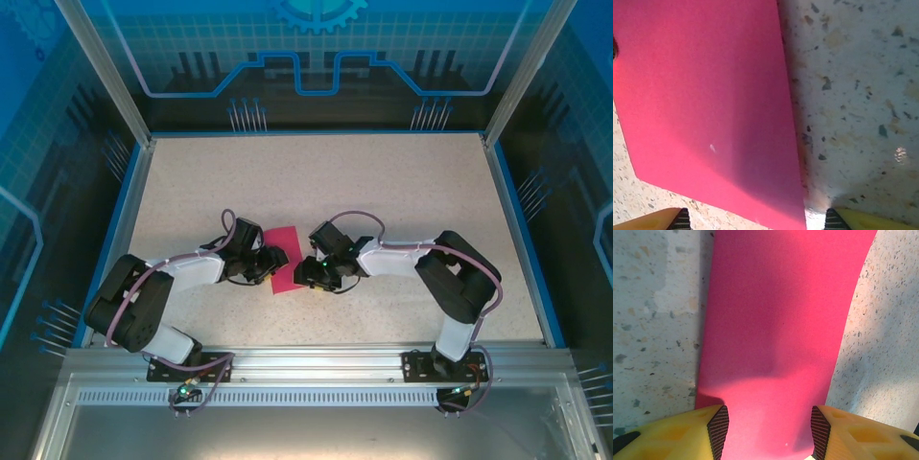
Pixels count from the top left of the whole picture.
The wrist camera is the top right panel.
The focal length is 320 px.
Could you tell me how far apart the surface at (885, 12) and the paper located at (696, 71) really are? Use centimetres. Somewhere around 6.1 centimetres.
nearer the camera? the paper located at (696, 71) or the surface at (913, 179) the surface at (913, 179)
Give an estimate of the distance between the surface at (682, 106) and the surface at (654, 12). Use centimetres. About 3.3 centimetres.
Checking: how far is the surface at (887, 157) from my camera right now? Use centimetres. It's about 7.7 centimetres away.
